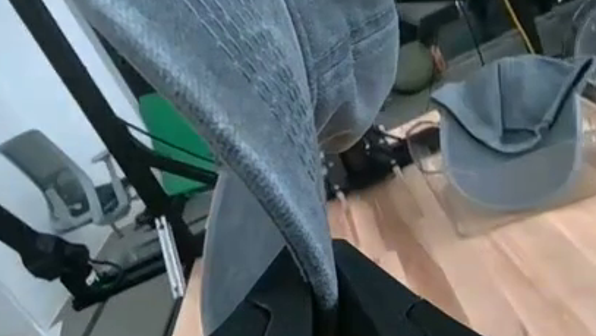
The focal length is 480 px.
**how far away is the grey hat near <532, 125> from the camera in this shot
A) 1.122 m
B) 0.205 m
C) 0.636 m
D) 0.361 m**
C) 0.636 m

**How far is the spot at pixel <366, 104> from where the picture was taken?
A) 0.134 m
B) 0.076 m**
A) 0.134 m

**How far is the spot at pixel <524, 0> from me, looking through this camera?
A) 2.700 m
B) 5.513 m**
A) 2.700 m

